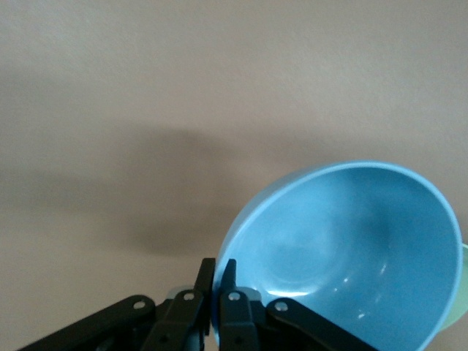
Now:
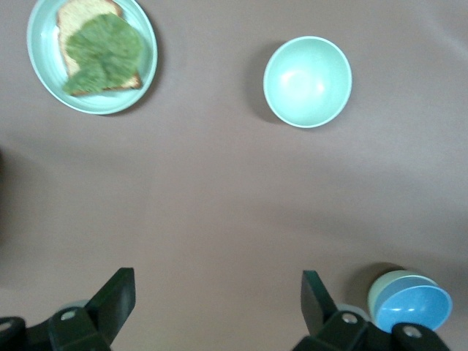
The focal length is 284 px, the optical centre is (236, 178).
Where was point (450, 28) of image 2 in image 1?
out of view
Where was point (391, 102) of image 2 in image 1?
out of view
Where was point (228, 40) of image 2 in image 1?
out of view
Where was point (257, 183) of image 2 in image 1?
[163, 96]
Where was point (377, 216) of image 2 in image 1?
[380, 148]
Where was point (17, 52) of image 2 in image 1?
out of view
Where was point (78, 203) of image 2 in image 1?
out of view
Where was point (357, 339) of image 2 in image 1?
on the gripper
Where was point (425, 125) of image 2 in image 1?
out of view
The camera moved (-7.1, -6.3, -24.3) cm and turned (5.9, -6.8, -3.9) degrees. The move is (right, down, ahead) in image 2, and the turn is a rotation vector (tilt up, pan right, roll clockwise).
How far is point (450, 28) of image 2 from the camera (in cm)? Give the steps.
Same point in image 1: out of view, so can't triangulate
Depth ≈ 47.3 cm
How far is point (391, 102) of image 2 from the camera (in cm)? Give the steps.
Same point in image 1: out of view, so can't triangulate
Depth ≈ 49.7 cm
